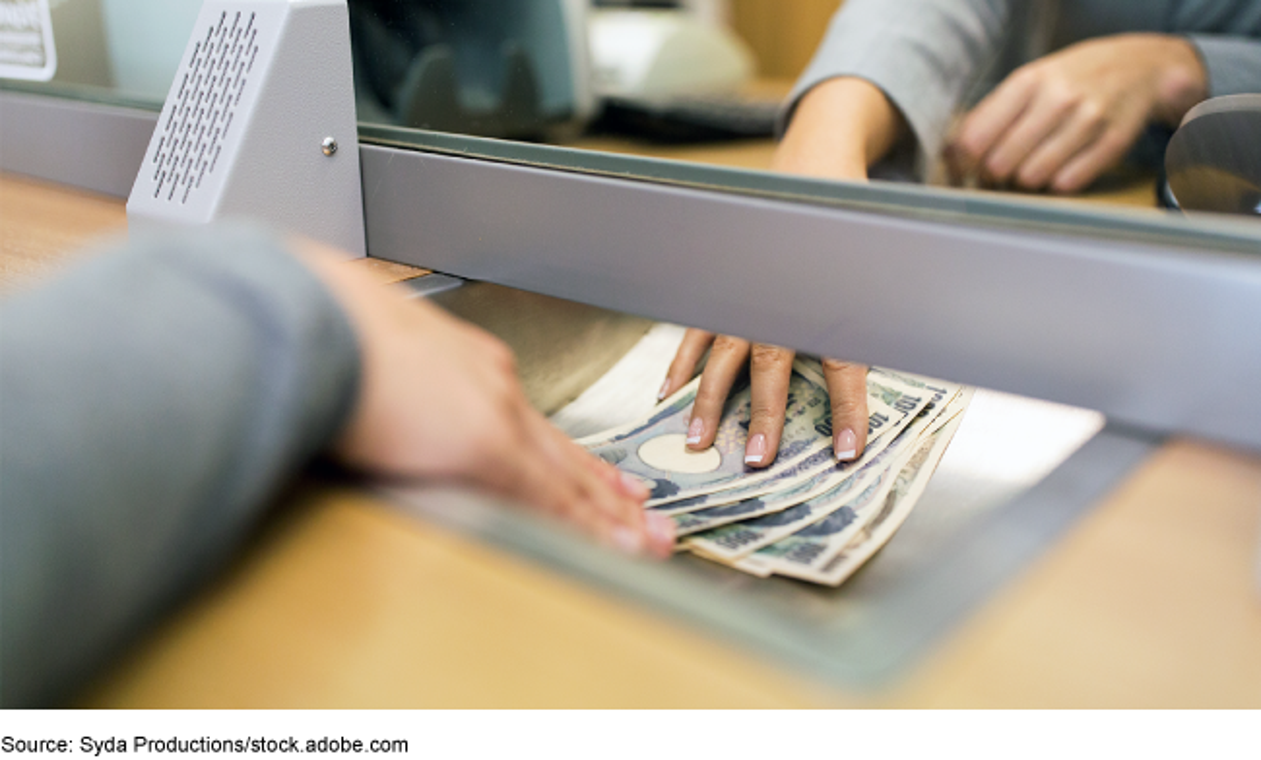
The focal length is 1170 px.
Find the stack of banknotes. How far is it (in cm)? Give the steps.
Location: (802, 477)
Edges: (581, 443), (945, 450)
Span in the image = sqrt((945 - 581)^2 + (450 - 443)^2) = 364 px
Physical span: about 15.1 cm
Distance = focal length * physical span / span in the image = 1170 * 15.1 / 364 = 48.5 cm
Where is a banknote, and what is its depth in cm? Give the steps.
Location: (728, 450)
Edges: (596, 454), (922, 392)
Span in the image = sqrt((922 - 596)^2 + (454 - 392)^2) = 332 px
Physical span: about 14.6 cm
Distance = focal length * physical span / span in the image = 1170 * 14.6 / 332 = 51.5 cm
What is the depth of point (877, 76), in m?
0.653
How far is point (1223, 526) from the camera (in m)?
0.319
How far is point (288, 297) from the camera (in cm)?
30.1
